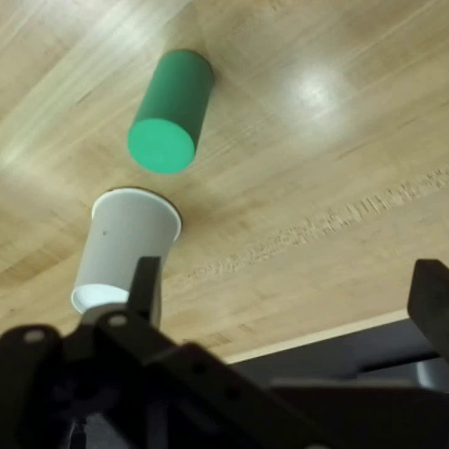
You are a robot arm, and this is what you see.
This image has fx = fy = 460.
width (the green cylinder): 35 millimeters
lens-to-green cylinder distance: 227 millimeters
